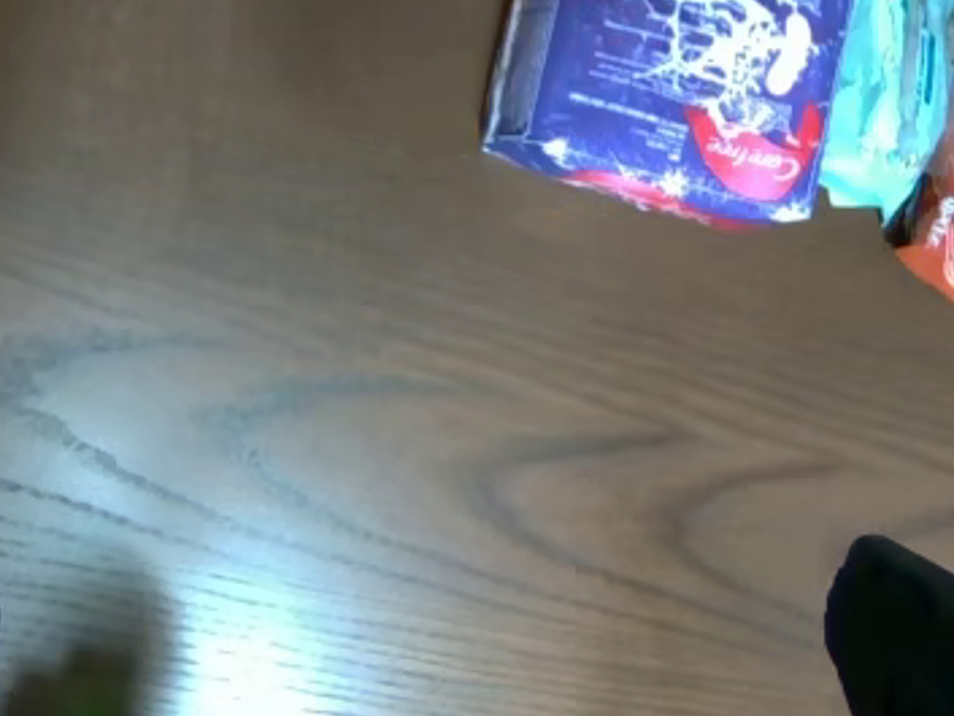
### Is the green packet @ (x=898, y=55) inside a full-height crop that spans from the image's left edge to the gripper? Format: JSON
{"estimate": "no"}

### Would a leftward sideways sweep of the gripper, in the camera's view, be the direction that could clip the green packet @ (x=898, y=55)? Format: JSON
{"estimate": "no"}

